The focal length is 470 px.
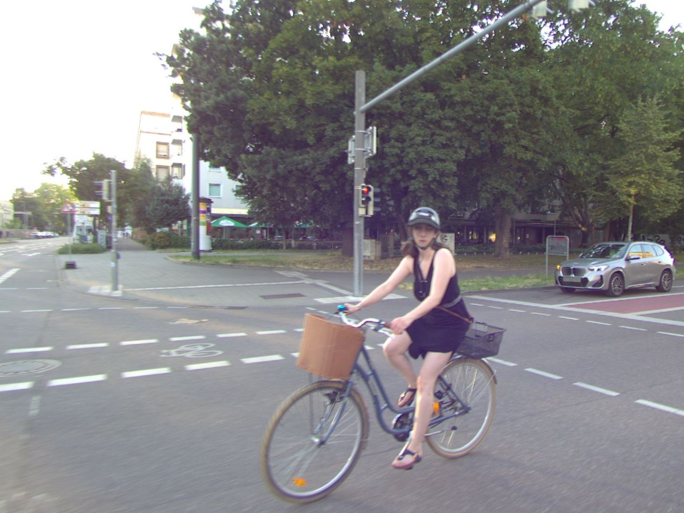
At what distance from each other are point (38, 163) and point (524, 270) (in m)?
42.4

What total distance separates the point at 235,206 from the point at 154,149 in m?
26.1

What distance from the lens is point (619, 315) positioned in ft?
31.0

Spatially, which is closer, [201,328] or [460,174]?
[201,328]

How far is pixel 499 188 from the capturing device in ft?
62.6

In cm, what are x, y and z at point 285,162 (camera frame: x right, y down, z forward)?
(-210, -342, 1790)

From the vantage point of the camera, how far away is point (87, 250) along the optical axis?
3499cm

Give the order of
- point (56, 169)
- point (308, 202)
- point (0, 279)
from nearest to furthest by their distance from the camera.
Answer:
1. point (0, 279)
2. point (308, 202)
3. point (56, 169)

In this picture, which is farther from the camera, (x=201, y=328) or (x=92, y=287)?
(x=92, y=287)

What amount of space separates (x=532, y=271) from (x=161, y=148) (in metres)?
65.3

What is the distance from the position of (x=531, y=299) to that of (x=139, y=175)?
160ft

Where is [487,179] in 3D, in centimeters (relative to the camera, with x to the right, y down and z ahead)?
(619, -313, 1947)

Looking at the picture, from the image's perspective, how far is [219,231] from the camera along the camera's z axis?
51.8 metres

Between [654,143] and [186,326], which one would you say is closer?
[186,326]

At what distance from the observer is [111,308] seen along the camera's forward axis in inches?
429

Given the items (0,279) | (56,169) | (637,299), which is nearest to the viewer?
(637,299)

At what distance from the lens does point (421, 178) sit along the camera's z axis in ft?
56.9

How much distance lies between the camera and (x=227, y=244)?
42.6 meters

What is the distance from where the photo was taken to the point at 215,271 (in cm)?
1974

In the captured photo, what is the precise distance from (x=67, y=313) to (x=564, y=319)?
32.9ft

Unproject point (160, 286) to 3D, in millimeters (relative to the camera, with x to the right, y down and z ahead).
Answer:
(-5707, 889, 15219)

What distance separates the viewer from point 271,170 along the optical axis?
17630mm

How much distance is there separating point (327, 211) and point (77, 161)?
3024 centimetres
